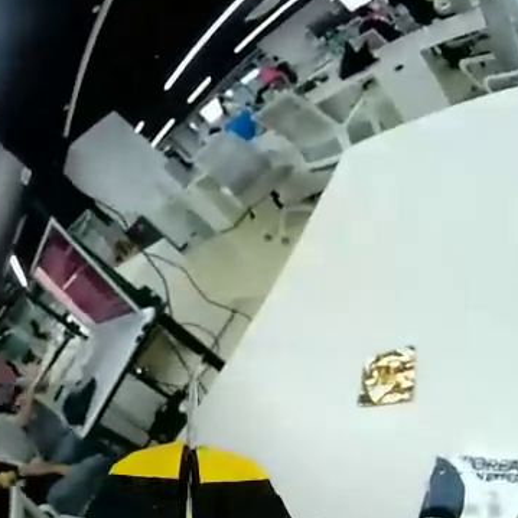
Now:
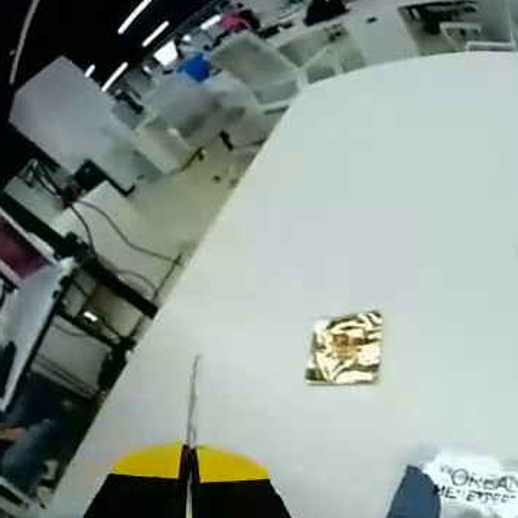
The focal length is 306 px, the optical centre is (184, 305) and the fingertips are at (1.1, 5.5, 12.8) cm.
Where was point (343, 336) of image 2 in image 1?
[386, 367]
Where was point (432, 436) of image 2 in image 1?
[459, 439]
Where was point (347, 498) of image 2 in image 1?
[390, 504]
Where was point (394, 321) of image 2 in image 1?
[424, 351]
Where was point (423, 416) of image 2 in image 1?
[449, 422]
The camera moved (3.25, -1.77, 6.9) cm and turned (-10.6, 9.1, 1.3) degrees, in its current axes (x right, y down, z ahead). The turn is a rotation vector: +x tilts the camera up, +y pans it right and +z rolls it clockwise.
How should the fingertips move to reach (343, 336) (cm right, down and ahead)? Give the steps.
Same point in image 1: (386, 367)
Lens distortion: too large to triangulate
Depth ≈ 23.2 cm
Right of the camera ≈ 13.4 cm
Down from the camera ≈ 2.6 cm
Offset = (right, down, depth) − fingertips = (13.4, 2.6, 23.2) − (1.1, 5.5, 12.8) = (12.3, -2.9, 10.4) cm
Between the fingers? no
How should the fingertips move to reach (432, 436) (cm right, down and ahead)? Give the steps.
Same point in image 1: (459, 439)
Lens distortion: too large to triangulate
Depth ≈ 13.8 cm
Right of the camera ≈ 16.3 cm
Down from the camera ≈ 8.6 cm
Offset = (right, down, depth) − fingertips = (16.3, 8.6, 13.8) − (1.1, 5.5, 12.8) = (15.2, 3.1, 1.0) cm
Between the fingers? no
